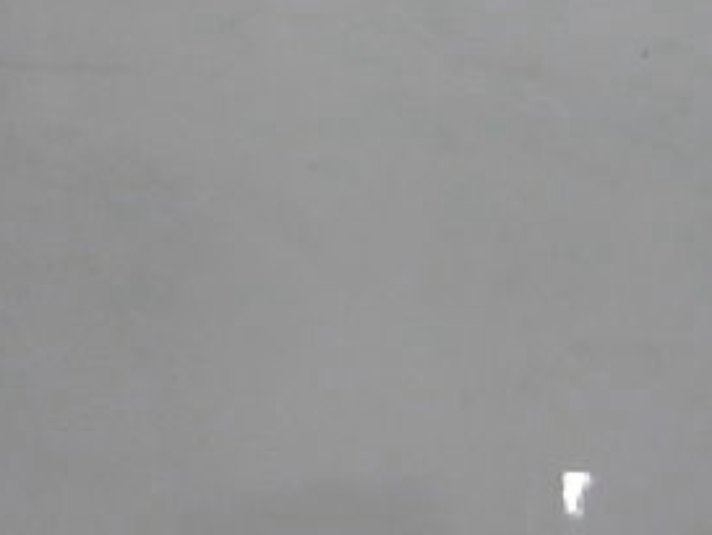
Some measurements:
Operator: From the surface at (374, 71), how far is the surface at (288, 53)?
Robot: Just about 1.1 centimetres.
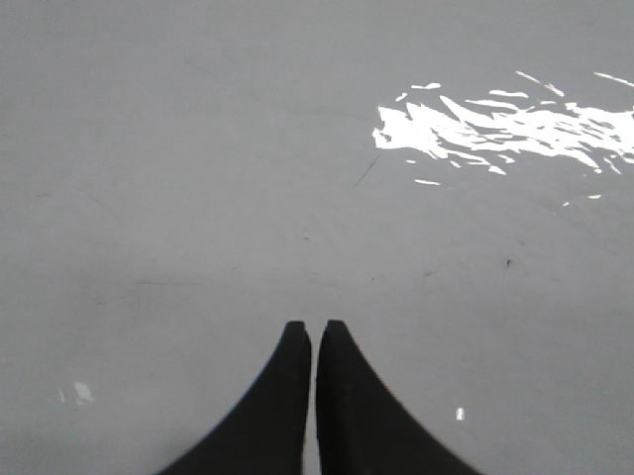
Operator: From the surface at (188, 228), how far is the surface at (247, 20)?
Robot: Just about 9.5 centimetres.
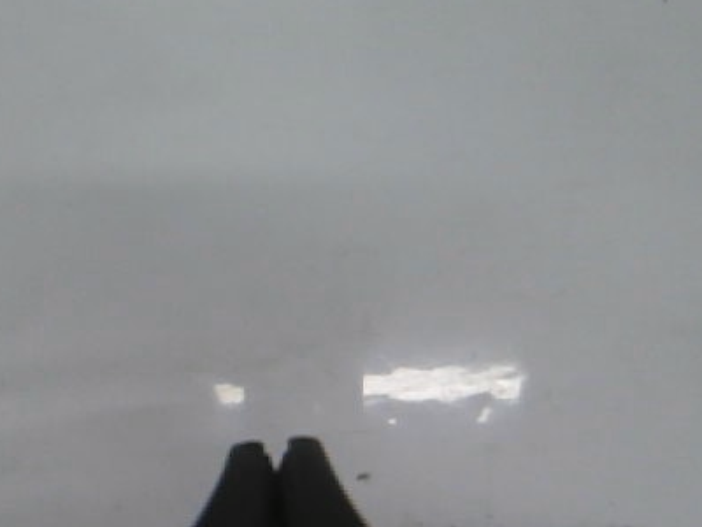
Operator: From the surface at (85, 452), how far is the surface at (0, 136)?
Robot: Just about 6.2 centimetres.
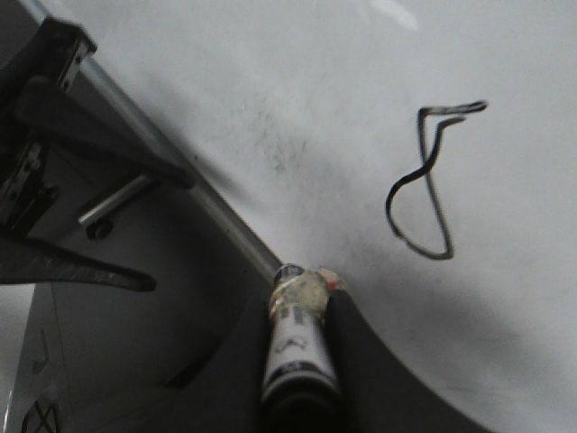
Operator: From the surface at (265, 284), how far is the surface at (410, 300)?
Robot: Just about 10.3 centimetres.
